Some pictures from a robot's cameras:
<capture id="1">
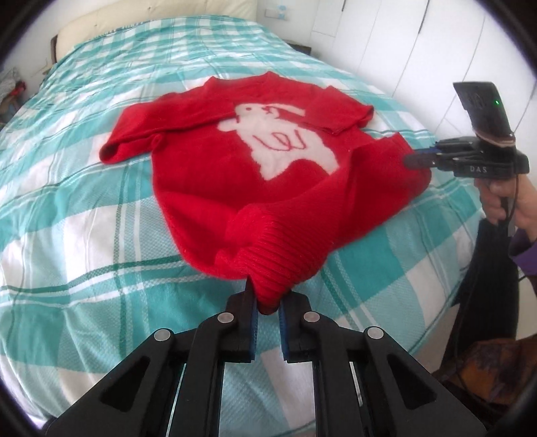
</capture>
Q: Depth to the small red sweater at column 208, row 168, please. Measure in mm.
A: 214 mm
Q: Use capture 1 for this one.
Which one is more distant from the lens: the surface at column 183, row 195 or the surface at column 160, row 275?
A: the surface at column 183, row 195
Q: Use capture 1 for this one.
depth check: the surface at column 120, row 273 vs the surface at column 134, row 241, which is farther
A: the surface at column 134, row 241
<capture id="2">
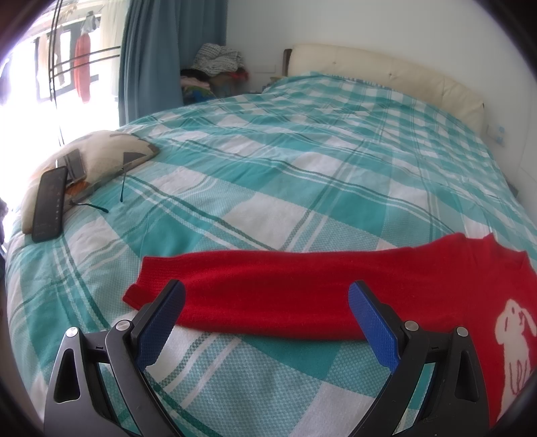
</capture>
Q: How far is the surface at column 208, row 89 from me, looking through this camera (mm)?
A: 1584 mm
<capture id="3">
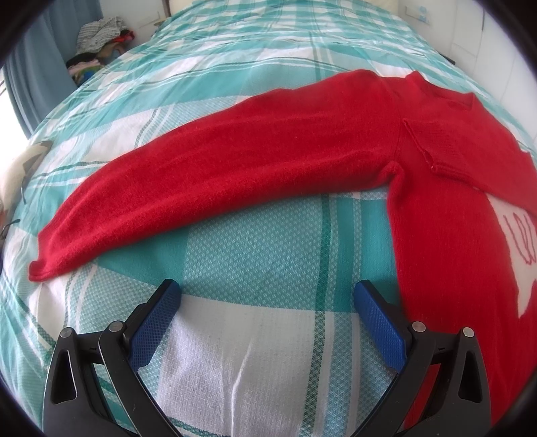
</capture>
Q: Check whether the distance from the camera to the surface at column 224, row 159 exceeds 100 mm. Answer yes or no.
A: yes
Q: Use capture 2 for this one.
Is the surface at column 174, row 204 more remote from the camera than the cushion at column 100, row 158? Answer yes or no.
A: no
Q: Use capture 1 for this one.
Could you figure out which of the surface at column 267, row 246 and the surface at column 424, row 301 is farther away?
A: the surface at column 424, row 301
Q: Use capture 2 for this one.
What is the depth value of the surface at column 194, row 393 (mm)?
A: 104 mm
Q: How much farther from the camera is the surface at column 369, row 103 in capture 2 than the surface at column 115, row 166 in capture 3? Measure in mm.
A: 858 mm
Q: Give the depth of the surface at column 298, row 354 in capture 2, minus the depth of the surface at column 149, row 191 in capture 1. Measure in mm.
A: -69 mm
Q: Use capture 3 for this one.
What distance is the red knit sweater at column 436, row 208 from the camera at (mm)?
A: 99 mm
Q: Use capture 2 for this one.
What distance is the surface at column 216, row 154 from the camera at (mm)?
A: 389 mm
